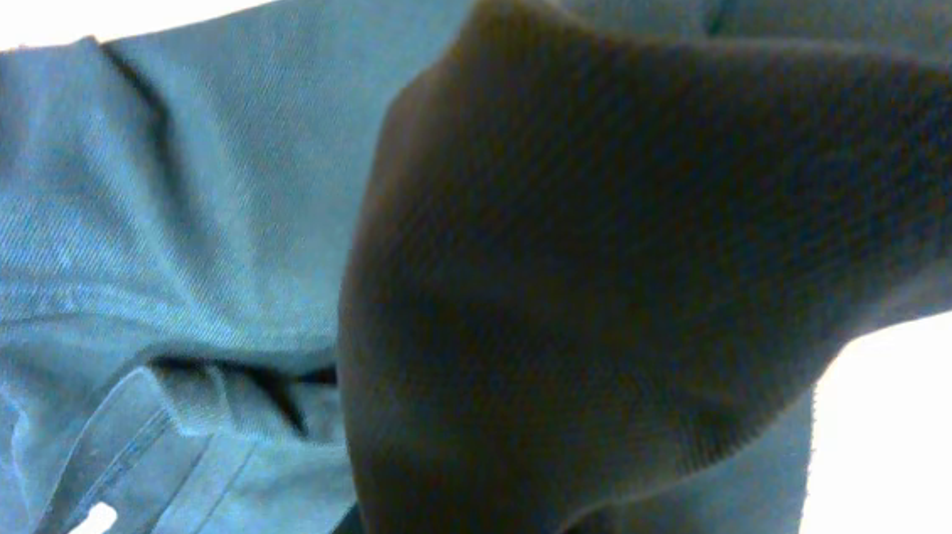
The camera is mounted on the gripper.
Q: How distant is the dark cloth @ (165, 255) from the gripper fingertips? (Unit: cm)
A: 9 centimeters
